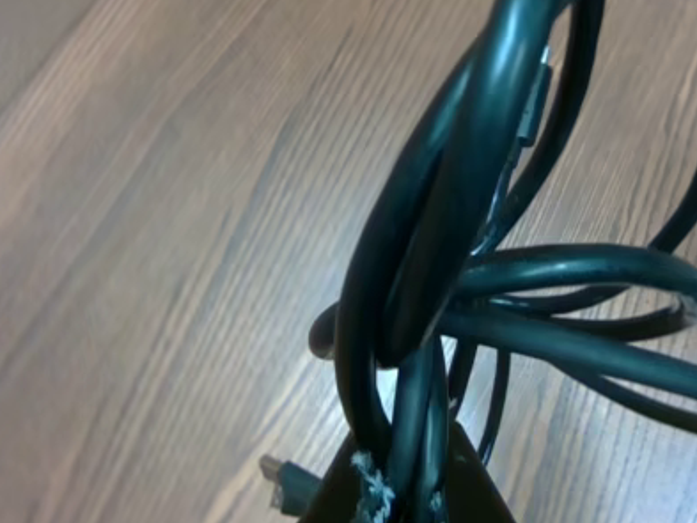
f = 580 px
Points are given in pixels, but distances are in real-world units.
As the crow flies, pixel x=313, y=222 to pixel x=328, y=199 is 2 centimeters.
The distance between the lens and pixel x=313, y=222 is 47 centimeters.
Between pixel x=304, y=167 and pixel x=91, y=327, the distance is 21 centimeters.
Measured from the camera, pixel x=34, y=190 is 54 centimeters away.
From the lens, pixel x=591, y=479 is about 37 centimeters away.
Pixel x=304, y=167 is at a depth of 48 centimeters.
Measured from the camera, pixel x=328, y=199 is 47 centimeters away.
